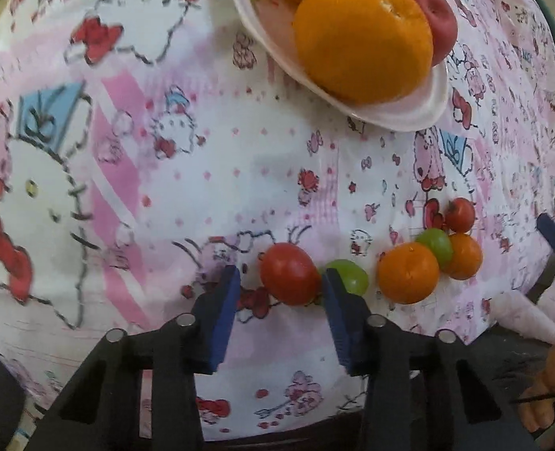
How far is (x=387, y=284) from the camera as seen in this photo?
14.8 centimetres

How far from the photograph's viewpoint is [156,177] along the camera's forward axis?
0.111 m

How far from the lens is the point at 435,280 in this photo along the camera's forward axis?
0.459ft

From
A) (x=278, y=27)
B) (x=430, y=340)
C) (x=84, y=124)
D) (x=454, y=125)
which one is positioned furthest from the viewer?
(x=454, y=125)

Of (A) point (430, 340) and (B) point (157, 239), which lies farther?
(B) point (157, 239)

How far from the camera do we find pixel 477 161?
0.201m

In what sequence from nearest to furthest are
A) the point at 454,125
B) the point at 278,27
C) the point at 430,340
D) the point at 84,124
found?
the point at 430,340 < the point at 84,124 < the point at 278,27 < the point at 454,125

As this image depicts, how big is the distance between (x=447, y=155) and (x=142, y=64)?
0.826 ft

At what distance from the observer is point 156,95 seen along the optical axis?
4.05 inches

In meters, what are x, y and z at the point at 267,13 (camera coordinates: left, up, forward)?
(0.007, 0.138, 0.117)

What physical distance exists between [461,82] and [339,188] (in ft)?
0.750

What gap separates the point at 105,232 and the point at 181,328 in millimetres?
70

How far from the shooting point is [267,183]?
132 millimetres

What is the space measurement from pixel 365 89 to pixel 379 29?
0.033 meters

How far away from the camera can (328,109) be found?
0.140 m

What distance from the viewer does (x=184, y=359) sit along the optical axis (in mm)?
62

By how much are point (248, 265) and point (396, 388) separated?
97 mm

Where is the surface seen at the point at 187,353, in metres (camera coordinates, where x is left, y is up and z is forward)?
(0.028, -0.041, 0.067)

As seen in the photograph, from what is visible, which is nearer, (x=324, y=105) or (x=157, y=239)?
(x=157, y=239)

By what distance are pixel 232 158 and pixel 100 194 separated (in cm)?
7.3

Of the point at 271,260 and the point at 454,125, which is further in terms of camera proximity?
the point at 454,125

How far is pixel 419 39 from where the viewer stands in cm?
7.6

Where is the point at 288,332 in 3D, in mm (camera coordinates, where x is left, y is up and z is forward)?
(-7, -67, 143)
